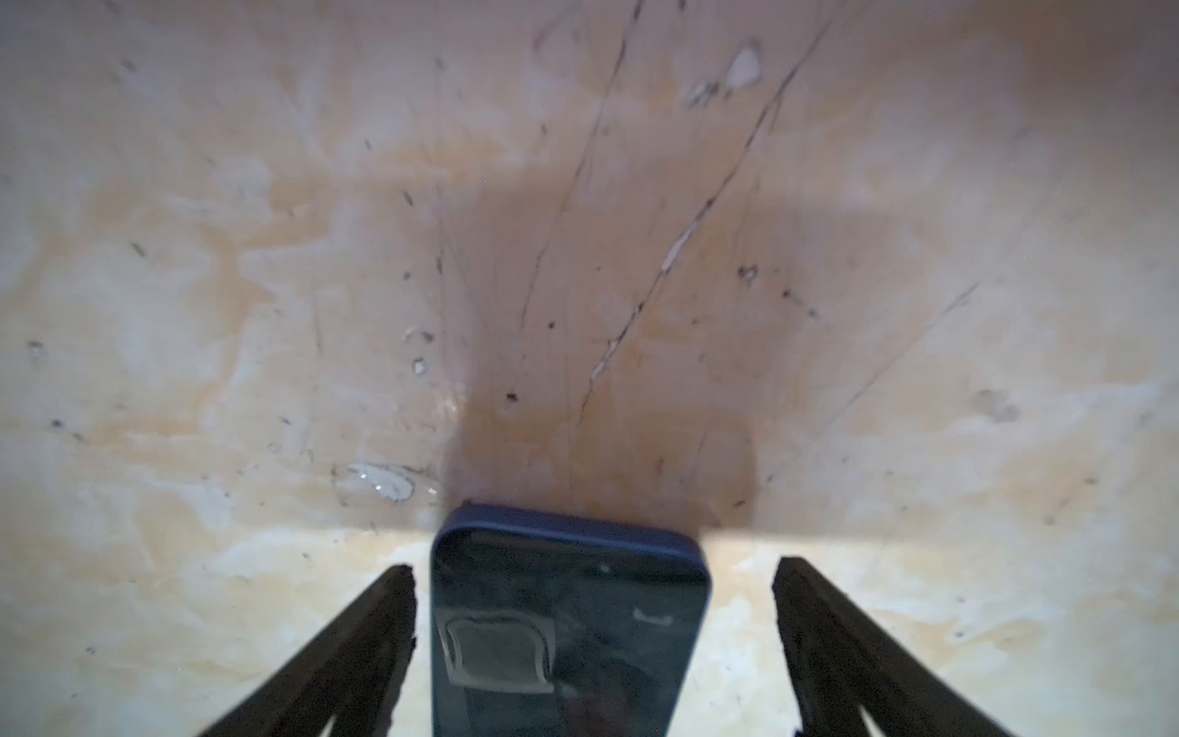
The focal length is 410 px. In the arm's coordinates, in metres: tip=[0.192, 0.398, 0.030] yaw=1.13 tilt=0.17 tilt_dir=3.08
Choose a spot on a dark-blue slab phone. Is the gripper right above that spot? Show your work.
Dark-blue slab phone: pixel (568, 613)
Going straight down, the gripper lands at: (594, 563)
Offset right in the image ≈ -0.007 m
Offset up in the image ≈ -0.016 m
Image right, in the arm's axes = (cos(yaw), sin(yaw)) = (cos(1.13), sin(1.13)) = (0.427, 0.904)
Image up, in the arm's axes = (-sin(yaw), cos(yaw)) = (-0.904, 0.427)
Move = offset right × image right + offset up × image up = -0.007 × (0.427, 0.904) + (-0.016) × (-0.904, 0.427) = (0.011, -0.013) m
New position = tip + move = (0.192, 0.398) + (0.011, -0.013) = (0.203, 0.385) m
Distance to move = √(0.011² + (-0.013)²) = 0.017 m
Lined up (within 0.02 m)? 0.017 < 0.02, so yes
